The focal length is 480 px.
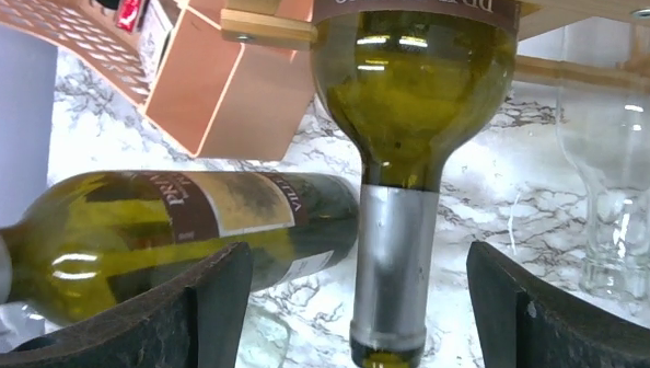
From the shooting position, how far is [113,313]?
9.6cm

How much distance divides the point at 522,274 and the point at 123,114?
48.5cm

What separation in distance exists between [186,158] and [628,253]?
0.372m

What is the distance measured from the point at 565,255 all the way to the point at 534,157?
6.4 centimetres

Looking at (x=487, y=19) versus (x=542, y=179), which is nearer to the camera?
(x=487, y=19)

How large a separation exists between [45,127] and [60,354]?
2.079 feet

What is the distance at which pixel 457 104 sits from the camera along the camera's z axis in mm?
150

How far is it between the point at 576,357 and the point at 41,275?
18.7 cm

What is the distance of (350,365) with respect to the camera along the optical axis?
0.364 meters

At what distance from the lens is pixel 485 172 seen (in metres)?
0.305

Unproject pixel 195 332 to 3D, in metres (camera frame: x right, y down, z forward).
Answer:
(-0.028, 0.032, 0.106)

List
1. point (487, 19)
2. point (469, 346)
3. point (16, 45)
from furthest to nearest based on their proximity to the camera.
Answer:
point (16, 45) > point (469, 346) > point (487, 19)

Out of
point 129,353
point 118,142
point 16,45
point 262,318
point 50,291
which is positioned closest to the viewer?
point 129,353

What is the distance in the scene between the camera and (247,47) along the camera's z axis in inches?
11.93

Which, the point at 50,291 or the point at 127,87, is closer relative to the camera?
the point at 50,291

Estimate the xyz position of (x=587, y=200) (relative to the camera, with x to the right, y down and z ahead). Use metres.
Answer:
(0.159, 0.010, 0.271)

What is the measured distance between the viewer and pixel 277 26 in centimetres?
20.1

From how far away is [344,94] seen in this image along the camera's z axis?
160 mm

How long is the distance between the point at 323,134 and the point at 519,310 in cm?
29.4

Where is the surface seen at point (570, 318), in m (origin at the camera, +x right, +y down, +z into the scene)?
(0.044, 0.024, 0.081)

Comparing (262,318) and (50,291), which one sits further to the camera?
(262,318)

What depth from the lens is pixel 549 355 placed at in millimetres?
76

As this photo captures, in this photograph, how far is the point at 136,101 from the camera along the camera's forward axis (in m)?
0.361
